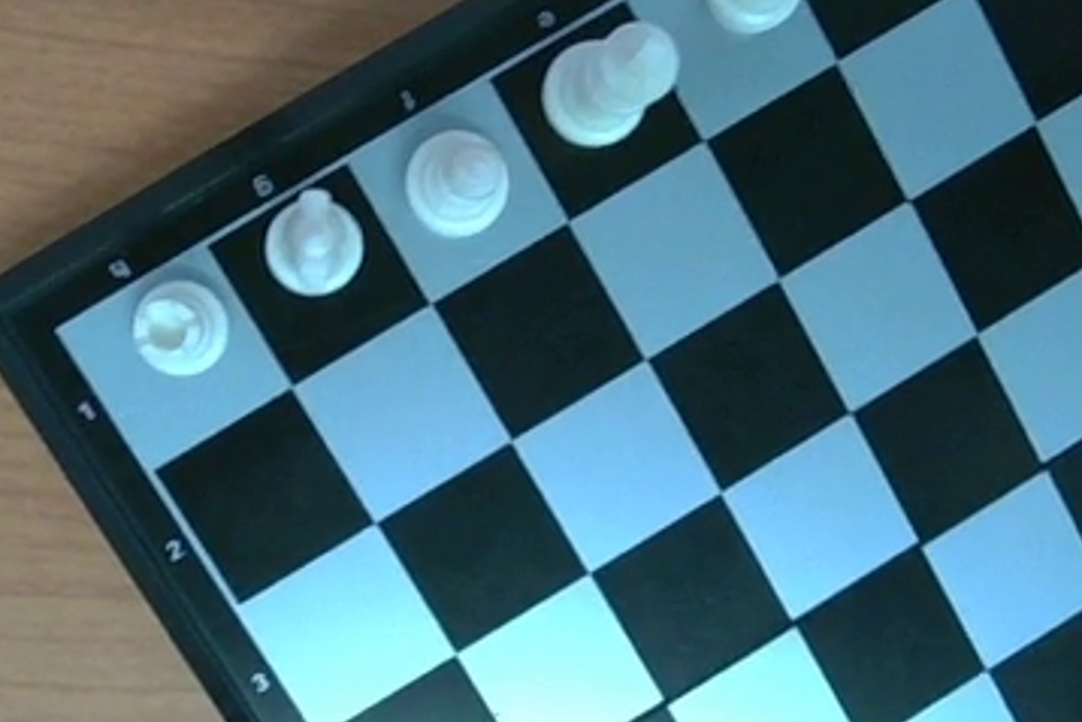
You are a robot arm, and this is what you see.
To grasp the cream-white pawn @ x=315, y=249, the gripper must open about 0.018 meters.
The board @ x=893, y=430 sits 0.243 meters from the camera.
The cream-white pawn @ x=315, y=249 lies at roughly 0.212 meters from the camera.
